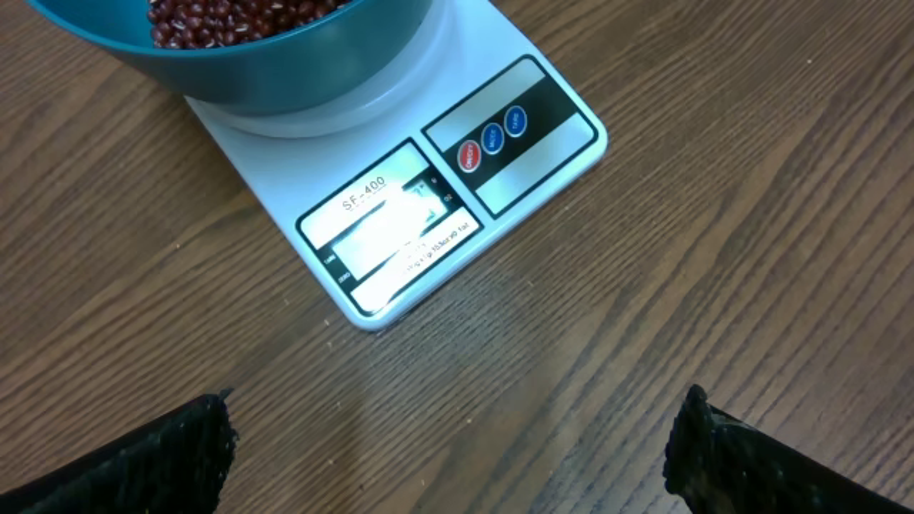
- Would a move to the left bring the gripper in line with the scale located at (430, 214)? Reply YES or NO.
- YES.
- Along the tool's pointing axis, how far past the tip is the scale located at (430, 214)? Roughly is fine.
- Approximately 129 mm.
